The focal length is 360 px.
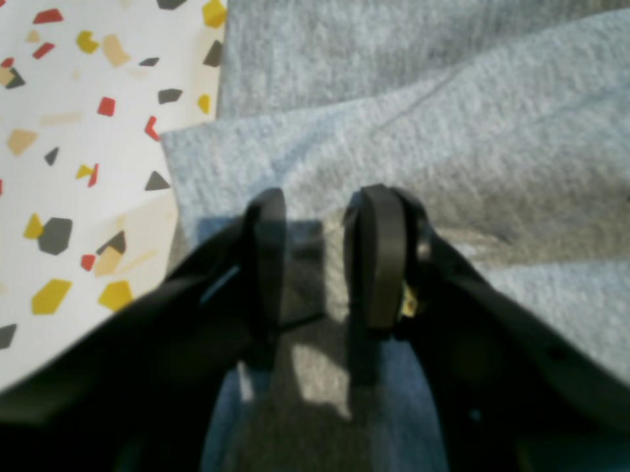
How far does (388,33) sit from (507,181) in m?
0.08

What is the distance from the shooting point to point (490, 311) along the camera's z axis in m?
0.07

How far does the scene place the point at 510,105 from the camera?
0.12m

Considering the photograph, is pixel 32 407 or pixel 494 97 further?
pixel 494 97

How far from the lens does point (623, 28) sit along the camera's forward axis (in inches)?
4.68

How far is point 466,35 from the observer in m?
0.13

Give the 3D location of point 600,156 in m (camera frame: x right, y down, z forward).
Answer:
(0.086, -0.024, 0.103)

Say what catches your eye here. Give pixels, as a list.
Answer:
- cloth [496,132]

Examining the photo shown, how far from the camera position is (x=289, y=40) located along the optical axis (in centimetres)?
14.3

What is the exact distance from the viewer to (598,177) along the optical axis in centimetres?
10.1

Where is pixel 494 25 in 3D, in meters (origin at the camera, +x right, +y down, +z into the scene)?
(0.068, -0.080, 0.132)

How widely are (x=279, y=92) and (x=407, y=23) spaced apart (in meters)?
0.06

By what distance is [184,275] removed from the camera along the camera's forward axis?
8.1 centimetres

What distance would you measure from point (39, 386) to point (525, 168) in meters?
0.12

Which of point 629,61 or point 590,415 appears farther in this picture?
point 629,61

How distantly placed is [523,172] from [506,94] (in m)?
0.03

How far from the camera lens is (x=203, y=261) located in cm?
8.5
